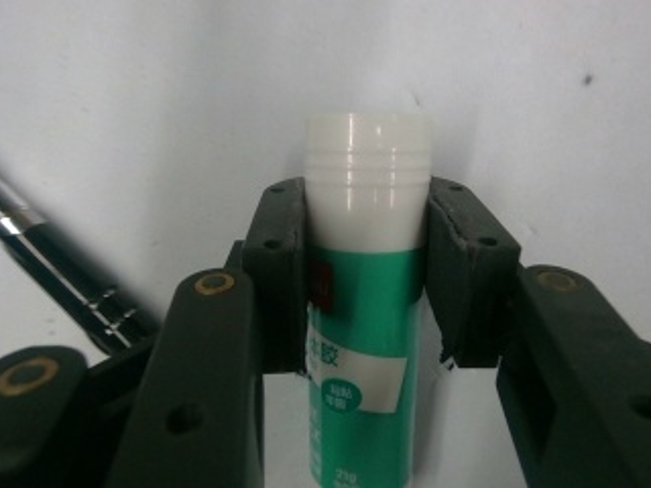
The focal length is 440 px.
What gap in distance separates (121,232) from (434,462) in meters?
0.11

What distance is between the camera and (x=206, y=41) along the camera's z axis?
113 millimetres

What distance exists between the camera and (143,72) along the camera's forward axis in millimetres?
117

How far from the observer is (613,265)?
106 mm

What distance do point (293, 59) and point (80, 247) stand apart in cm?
7.9

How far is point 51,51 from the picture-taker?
4.73 inches

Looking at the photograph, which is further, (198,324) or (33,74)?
(33,74)

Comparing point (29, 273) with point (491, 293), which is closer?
point (491, 293)

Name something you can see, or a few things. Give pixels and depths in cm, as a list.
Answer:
- black pen [21,234]: 12.0 cm

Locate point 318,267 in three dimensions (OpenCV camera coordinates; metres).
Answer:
(-0.001, 0.005, 0.093)

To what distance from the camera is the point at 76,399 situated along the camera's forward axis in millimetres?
56

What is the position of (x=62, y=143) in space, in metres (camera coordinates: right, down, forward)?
(-0.073, -0.028, 0.124)

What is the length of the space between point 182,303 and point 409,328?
4.7 centimetres

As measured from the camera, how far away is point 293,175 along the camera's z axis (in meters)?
0.12

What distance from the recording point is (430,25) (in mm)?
104

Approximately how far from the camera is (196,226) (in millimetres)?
121

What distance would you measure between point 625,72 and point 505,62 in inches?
1.07
